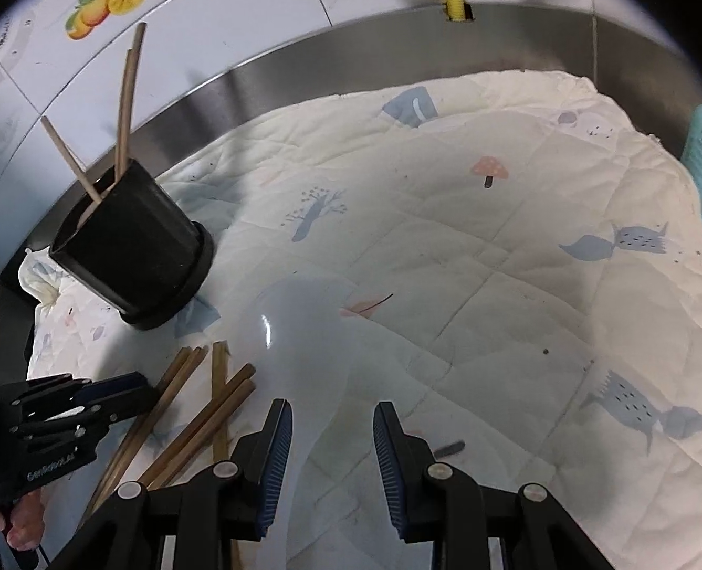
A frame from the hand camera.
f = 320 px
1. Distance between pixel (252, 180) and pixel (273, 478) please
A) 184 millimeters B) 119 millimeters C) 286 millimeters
C)
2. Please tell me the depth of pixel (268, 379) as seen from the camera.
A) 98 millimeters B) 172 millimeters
B)
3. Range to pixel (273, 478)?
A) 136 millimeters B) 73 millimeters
B)
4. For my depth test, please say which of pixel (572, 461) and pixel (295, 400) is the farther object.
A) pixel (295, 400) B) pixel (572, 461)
A)
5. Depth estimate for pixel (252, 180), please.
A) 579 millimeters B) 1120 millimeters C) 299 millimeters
C)
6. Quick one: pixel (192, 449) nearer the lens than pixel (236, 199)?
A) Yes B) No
A)
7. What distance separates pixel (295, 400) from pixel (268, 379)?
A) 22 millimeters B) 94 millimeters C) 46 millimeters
A)
